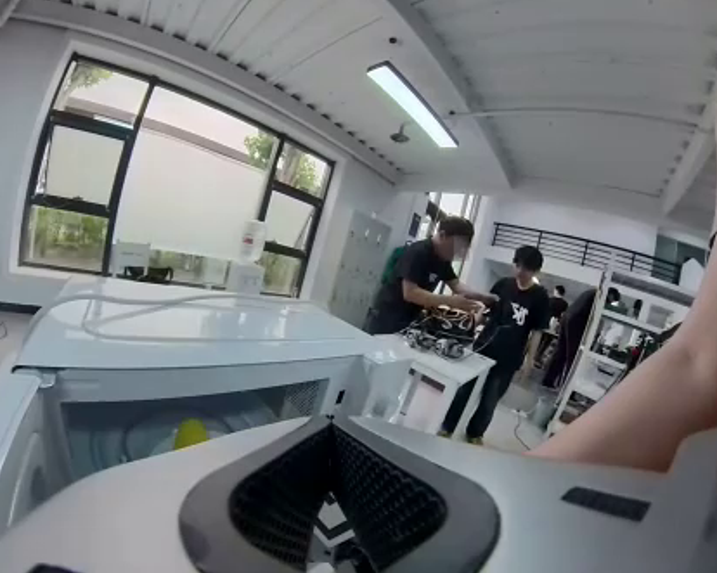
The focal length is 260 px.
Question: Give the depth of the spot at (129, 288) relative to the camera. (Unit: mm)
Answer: 287 mm

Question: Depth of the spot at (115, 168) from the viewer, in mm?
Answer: 1906 mm

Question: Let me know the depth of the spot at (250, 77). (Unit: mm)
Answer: 2281 mm

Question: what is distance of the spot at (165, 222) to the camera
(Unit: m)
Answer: 2.464 m

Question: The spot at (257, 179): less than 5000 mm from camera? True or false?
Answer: True

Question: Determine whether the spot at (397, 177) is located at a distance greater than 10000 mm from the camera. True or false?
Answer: False

